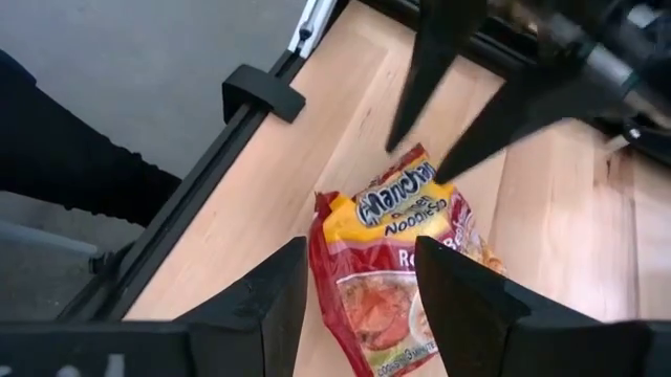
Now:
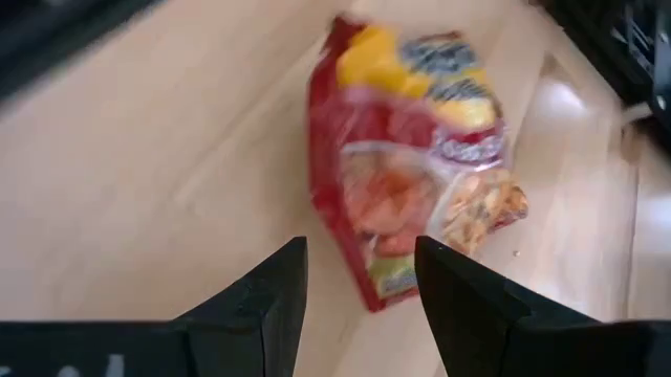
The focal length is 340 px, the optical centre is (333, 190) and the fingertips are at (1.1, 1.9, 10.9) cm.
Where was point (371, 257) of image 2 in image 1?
[368, 353]
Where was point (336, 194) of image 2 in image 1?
[338, 311]
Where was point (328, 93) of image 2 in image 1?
[320, 248]
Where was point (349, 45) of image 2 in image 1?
[328, 211]
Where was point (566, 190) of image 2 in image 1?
[552, 238]
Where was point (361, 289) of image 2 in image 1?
out of view
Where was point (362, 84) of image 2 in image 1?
[340, 240]
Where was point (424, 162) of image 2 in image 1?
[393, 279]
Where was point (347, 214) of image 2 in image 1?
[348, 323]
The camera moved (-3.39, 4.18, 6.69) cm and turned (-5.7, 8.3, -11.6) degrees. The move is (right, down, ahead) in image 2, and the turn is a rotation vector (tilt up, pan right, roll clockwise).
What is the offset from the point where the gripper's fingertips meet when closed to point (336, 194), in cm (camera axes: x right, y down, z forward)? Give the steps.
Same point in image 1: (338, 311)
Lens distortion: small
Corrected for the turn = (338, 311) rotated by (5.7, -8.3, 11.6) degrees = (269, 269)
Parallax in y = 269 - 194 = 75 px
Pixels from centre = 269 - 190 = 79 px
Depth = (focal length · move down - pixels from centre · move ahead) / parallax = (340 · 4.18 - 79 · 6.69) / 75 = (1421.2 - 528.51) / 75 = 892.69 / 75 = 11.9 cm
Right of the camera = (x - centre x) · depth / focal length = (336 - 333) · 11.9 / 340 = 0.1 cm
Down from the camera = (y - centre y) · depth / focal length = (194 - 190) · 11.9 / 340 = 0.1 cm
Offset = (right, down, depth) - fingertips = (0.1, 0.1, 11.9) - (1.1, 1.9, 10.9) = (-1.0, -1.8, 1.0) cm
Is that point where the fingertips would close? no
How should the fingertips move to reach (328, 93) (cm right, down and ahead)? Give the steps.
Same point in image 1: (320, 248)
Lens distortion: small
Corrected for the turn = (320, 248) rotated by (5.7, -8.3, 11.6) degrees = (263, 206)
Parallax in y = 206 - 93 = 113 px
Pixels from centre = 206 - 190 = 16 px
Depth = (focal length · move down - pixels from centre · move ahead) / parallax = (340 · 4.18 - 16 · 6.69) / 113 = (1421.2 - 107.04) / 113 = 1314.16 / 113 = 11.6 cm
Right of the camera = (x - centre x) · depth / focal length = (328 - 333) · 11.6 / 340 = -0.2 cm
Down from the camera = (y - centre y) · depth / focal length = (93 - 190) · 11.6 / 340 = -3.3 cm
Offset = (right, down, depth) - fingertips = (-0.2, -3.3, 11.6) - (1.1, 1.9, 10.9) = (-1.3, -5.2, 0.7) cm
Is that point where the fingertips would close? no
